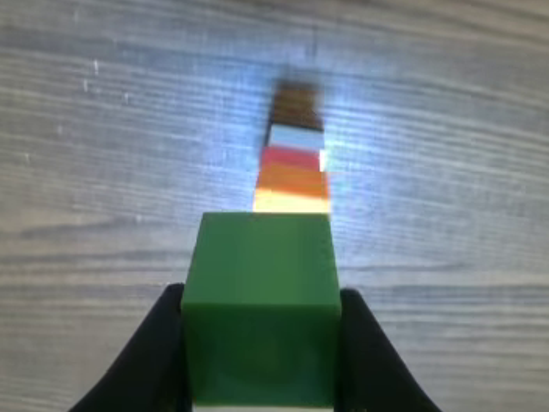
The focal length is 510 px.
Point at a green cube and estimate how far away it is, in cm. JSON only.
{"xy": [262, 294], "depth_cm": 8.3}
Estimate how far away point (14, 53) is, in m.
0.24
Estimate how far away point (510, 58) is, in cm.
23.0
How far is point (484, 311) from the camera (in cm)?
27.7
